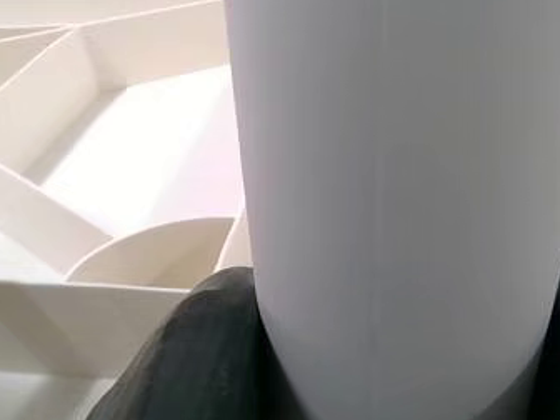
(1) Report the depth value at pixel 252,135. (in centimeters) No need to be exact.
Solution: It's roughly 7 cm from the lens.
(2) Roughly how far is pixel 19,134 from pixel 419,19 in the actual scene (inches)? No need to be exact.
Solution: roughly 9 in
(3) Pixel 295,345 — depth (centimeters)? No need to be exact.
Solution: About 7 cm from the camera.
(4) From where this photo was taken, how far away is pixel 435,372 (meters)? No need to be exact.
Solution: That's 0.06 m.
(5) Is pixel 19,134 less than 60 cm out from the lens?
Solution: yes
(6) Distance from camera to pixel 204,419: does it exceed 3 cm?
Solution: yes
